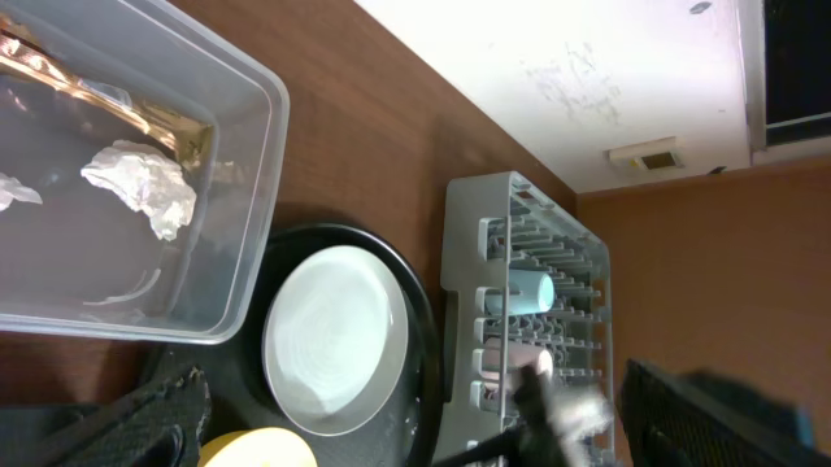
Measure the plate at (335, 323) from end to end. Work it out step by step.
True size ~ 18.7 cm
Edges: (334, 247), (334, 435)
Size in the image = 435 - 247 = 188 px
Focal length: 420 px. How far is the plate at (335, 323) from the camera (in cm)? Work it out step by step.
Depth = focal length * true size / size in the image = 420 * 18.7 / 188 = 41.8 cm
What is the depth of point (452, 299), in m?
0.588
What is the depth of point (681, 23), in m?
0.527
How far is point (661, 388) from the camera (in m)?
0.080
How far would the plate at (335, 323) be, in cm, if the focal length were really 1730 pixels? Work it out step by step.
Depth = focal length * true size / size in the image = 1730 * 18.7 / 188 = 172.1 cm
